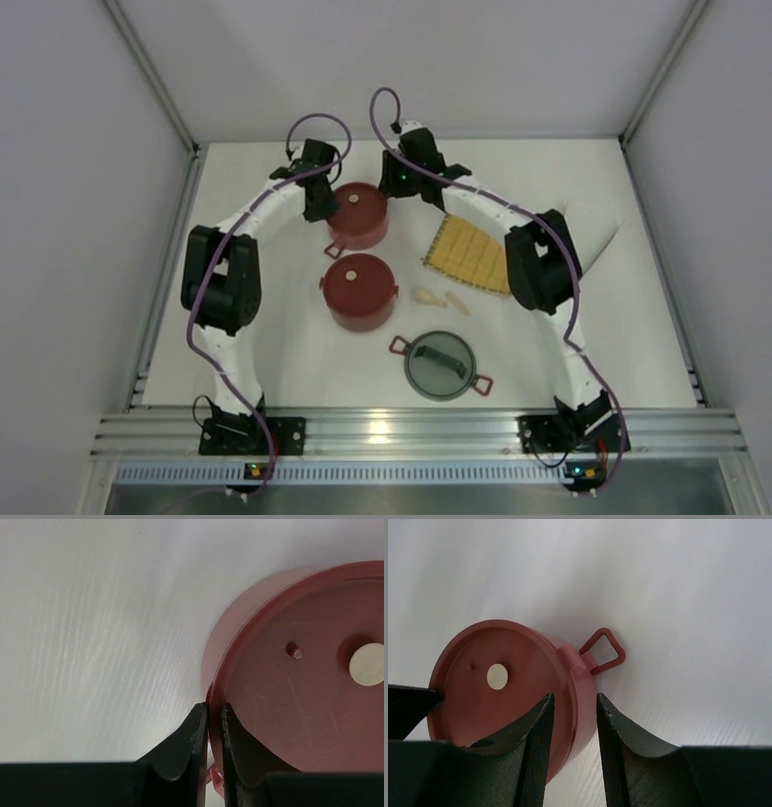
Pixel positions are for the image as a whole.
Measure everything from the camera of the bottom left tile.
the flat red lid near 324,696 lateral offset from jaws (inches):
right by 2.2
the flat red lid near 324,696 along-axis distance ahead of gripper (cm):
0.8
